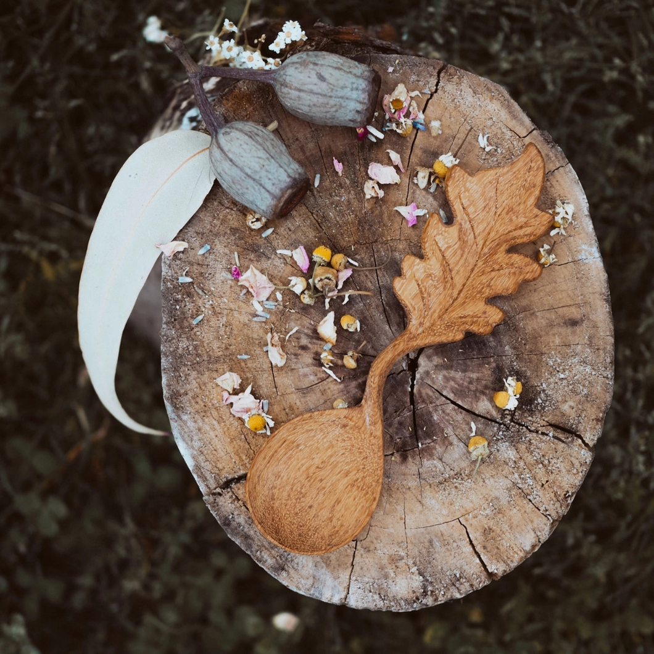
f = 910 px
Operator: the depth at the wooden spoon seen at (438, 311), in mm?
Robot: 336 millimetres
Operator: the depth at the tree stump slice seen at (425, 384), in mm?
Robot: 354 millimetres
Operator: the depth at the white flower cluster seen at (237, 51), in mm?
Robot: 347 millimetres
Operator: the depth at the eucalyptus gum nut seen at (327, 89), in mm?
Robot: 326 millimetres
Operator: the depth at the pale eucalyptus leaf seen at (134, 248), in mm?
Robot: 341 millimetres
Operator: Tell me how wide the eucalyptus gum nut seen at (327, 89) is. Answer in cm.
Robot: 2.6 centimetres
